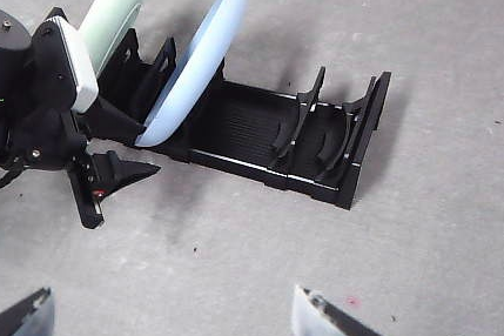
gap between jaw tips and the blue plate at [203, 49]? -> 347 millimetres
